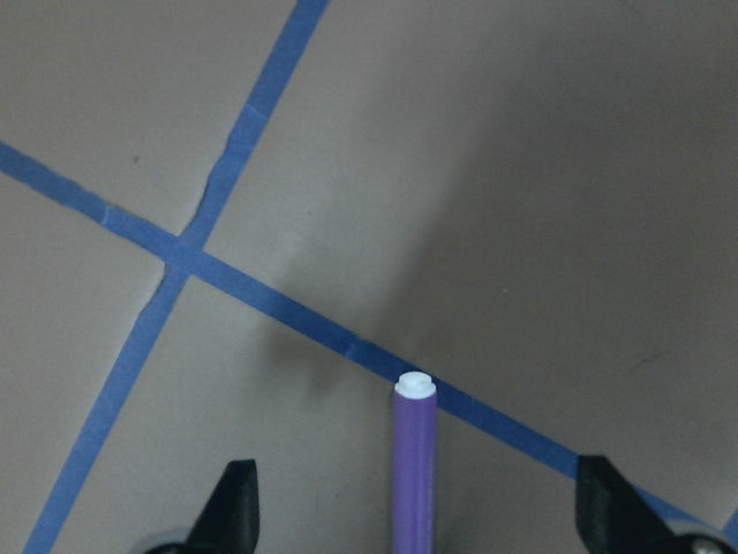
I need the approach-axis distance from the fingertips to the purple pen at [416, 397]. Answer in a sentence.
Moving straight along its axis, the tool tip reaches the level of the purple pen at [416, 397] after 34 millimetres.
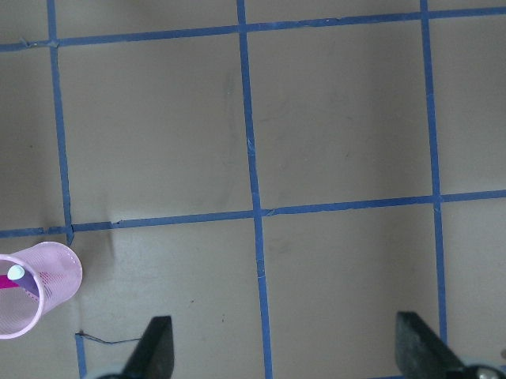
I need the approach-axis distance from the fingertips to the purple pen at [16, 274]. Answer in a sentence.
Moving straight along its axis, the tool tip reaches the level of the purple pen at [16, 274] after 199 millimetres.
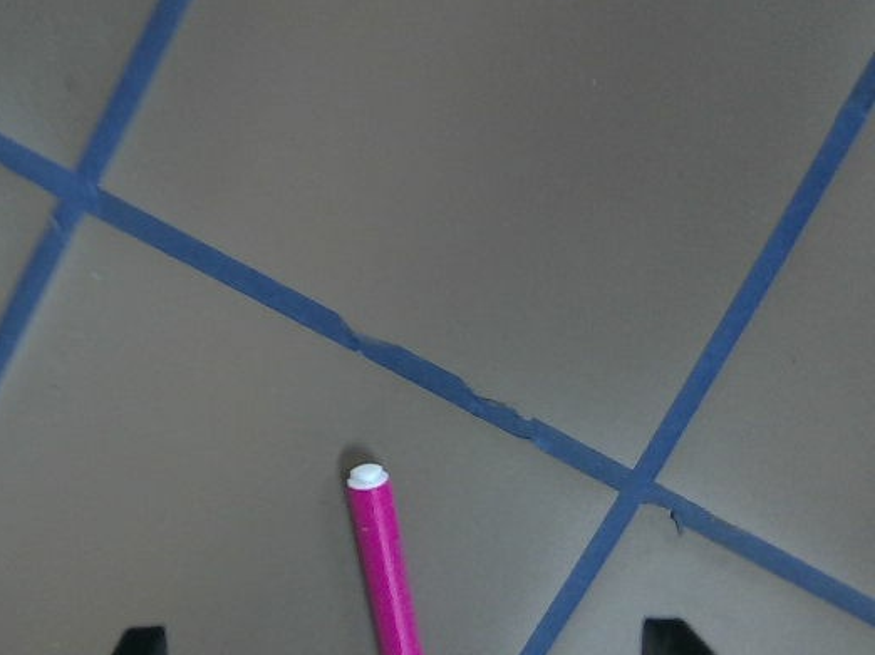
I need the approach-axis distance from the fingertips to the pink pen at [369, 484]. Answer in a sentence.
Moving straight along its axis, the tool tip reaches the level of the pink pen at [369, 484] after 132 millimetres.
